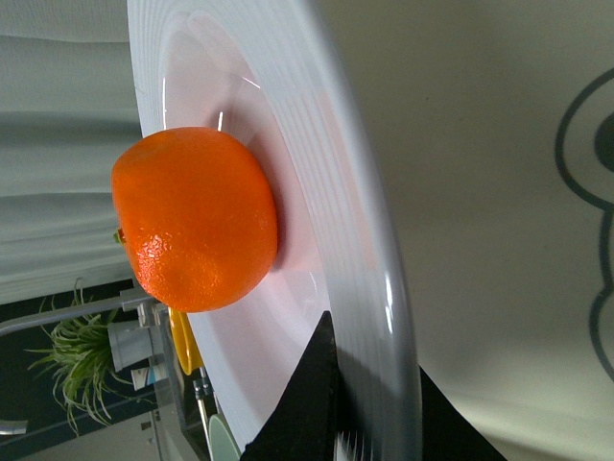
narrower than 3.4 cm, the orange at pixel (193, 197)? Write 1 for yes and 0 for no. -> 0
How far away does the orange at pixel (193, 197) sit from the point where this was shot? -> Depth: 13.0 cm.
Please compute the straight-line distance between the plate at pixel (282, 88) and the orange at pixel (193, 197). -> The distance is about 7.5 cm.
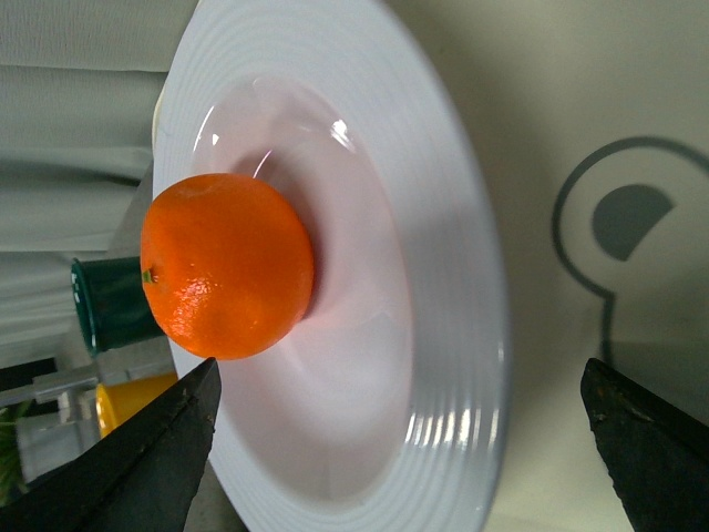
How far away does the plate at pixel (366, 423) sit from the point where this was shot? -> Depth: 16.3 cm.
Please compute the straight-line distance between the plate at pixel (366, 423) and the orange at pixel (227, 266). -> The distance is about 7.6 cm.
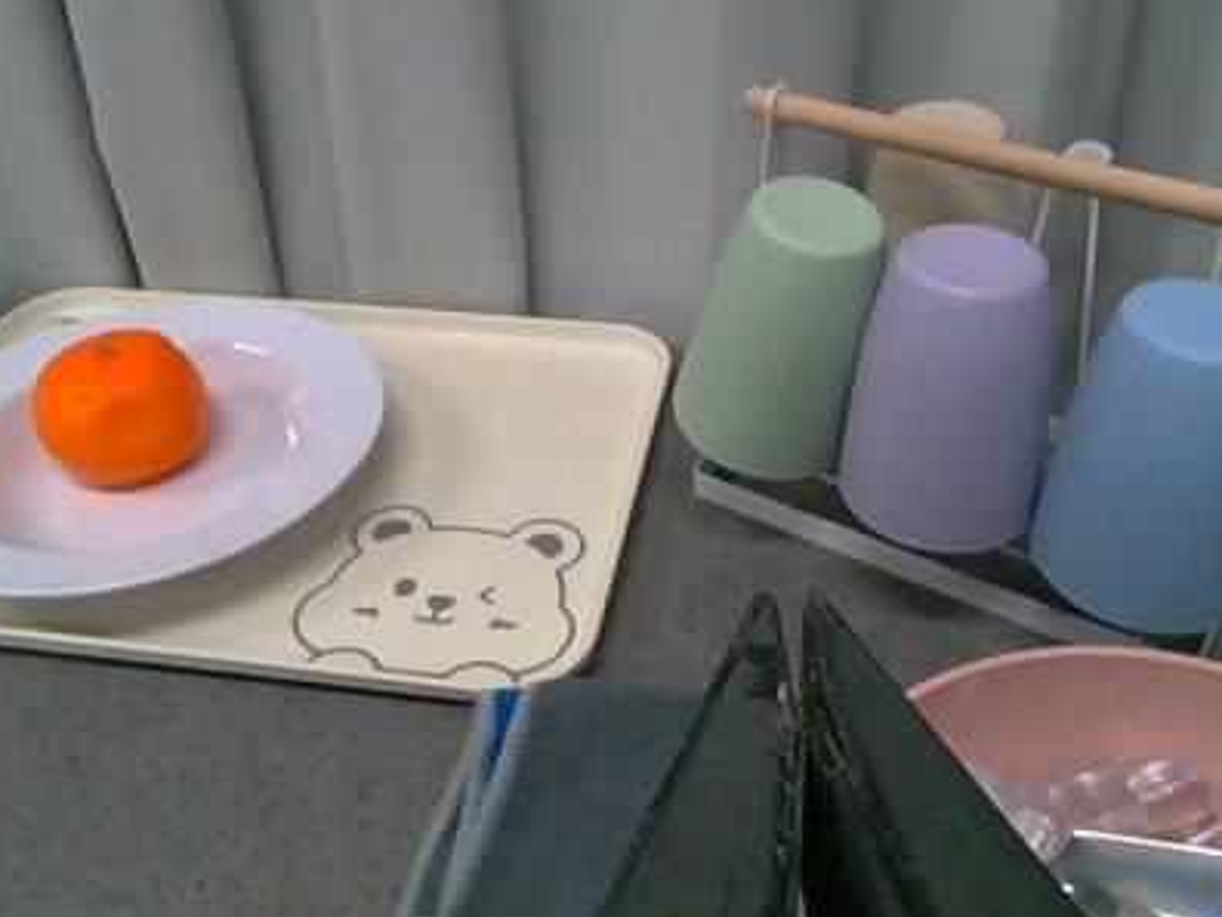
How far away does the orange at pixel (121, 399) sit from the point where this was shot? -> Depth: 55.3 cm.
